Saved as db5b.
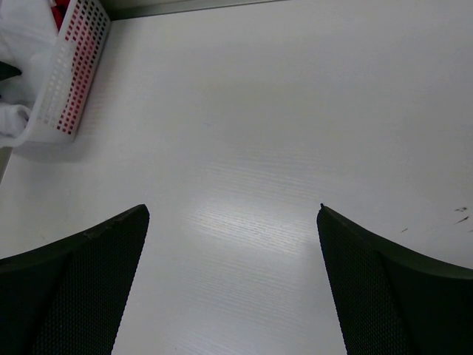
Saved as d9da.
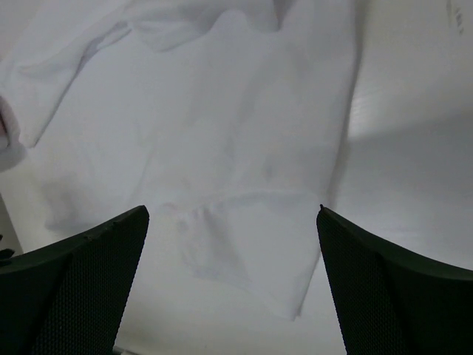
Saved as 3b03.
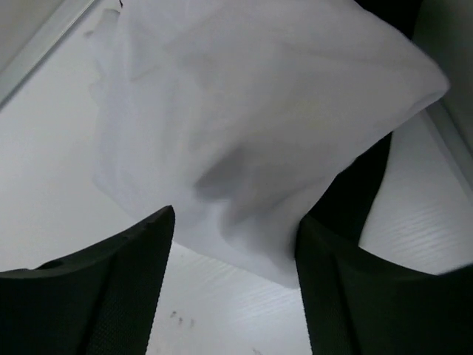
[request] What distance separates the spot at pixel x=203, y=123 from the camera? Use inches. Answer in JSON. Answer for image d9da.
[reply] {"value_in": 11.2}
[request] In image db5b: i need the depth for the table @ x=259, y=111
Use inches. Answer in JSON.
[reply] {"value_in": 16.5}
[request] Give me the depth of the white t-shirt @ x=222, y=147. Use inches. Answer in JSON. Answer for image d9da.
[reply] {"value_in": 11.0}
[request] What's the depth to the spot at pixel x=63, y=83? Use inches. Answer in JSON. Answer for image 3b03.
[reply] {"value_in": 11.1}
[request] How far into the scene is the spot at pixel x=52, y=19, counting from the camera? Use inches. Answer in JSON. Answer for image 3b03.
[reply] {"value_in": 10.2}
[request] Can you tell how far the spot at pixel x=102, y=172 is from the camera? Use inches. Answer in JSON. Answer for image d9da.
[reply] {"value_in": 16.0}
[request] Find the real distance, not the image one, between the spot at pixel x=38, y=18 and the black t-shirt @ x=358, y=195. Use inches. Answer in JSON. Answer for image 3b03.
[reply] {"value_in": 12.2}
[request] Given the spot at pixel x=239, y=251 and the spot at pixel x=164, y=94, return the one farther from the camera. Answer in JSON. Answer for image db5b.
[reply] {"value": "spot at pixel x=164, y=94"}
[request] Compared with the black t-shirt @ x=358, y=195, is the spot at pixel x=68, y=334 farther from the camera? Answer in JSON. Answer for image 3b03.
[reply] {"value": false}
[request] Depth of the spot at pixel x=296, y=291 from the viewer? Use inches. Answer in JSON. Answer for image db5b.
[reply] {"value_in": 13.6}
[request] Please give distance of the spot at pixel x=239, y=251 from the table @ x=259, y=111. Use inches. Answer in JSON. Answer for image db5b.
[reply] {"value_in": 7.8}
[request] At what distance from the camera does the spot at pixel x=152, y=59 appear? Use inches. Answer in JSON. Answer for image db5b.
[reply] {"value_in": 20.7}
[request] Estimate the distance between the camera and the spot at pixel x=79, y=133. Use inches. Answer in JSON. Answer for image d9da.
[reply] {"value_in": 16.4}
